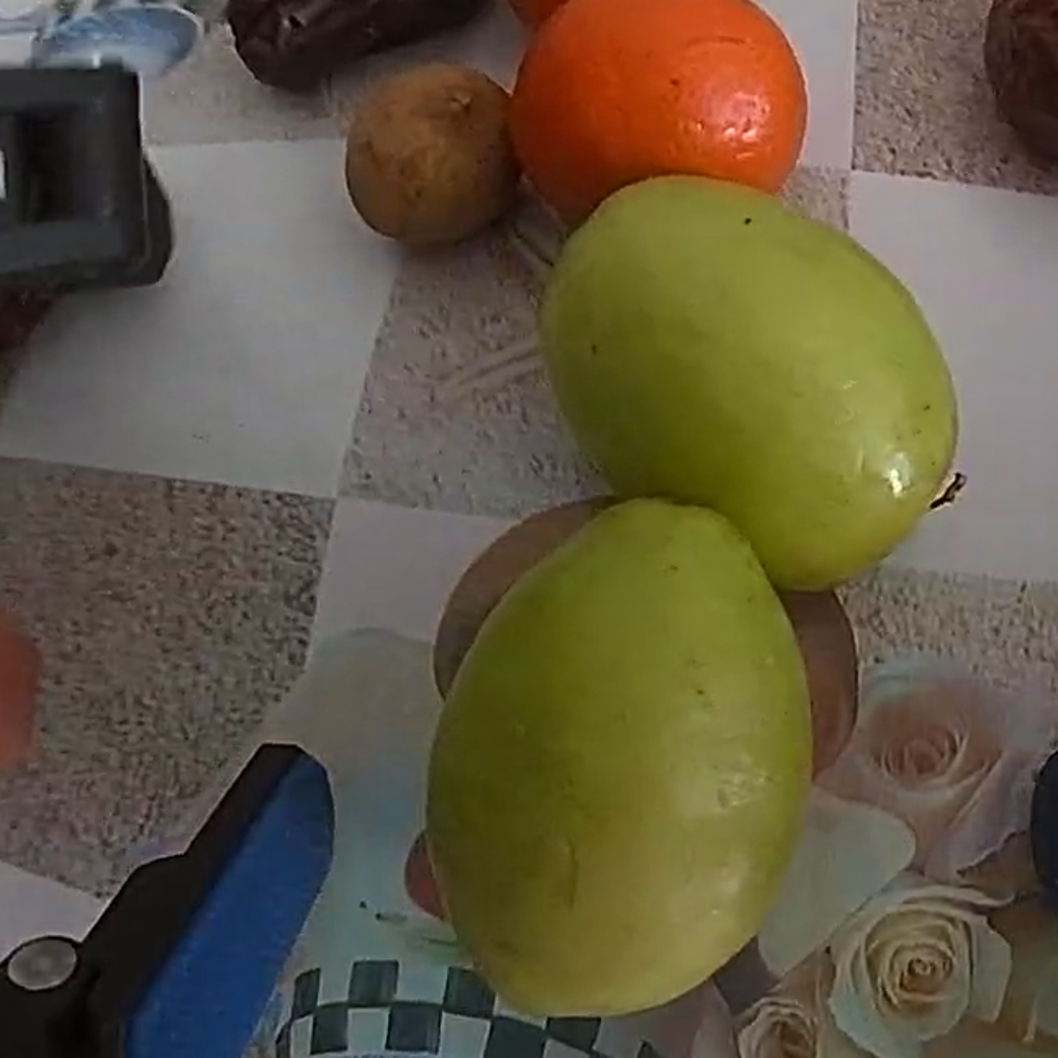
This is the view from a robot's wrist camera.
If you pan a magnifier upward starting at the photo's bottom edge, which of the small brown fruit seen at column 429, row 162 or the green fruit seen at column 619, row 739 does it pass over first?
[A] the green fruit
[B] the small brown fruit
[A] the green fruit
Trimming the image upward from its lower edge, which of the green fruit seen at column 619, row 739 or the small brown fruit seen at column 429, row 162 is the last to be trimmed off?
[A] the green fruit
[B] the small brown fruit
[B] the small brown fruit
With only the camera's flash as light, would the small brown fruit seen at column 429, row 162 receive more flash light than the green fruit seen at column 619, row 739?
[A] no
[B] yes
[A] no
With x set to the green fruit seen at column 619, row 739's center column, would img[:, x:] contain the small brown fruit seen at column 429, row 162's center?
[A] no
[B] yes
[A] no
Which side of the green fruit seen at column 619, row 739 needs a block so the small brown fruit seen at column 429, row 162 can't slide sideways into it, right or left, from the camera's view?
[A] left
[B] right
[A] left
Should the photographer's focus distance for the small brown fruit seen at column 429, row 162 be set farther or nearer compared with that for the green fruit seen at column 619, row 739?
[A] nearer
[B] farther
[B] farther
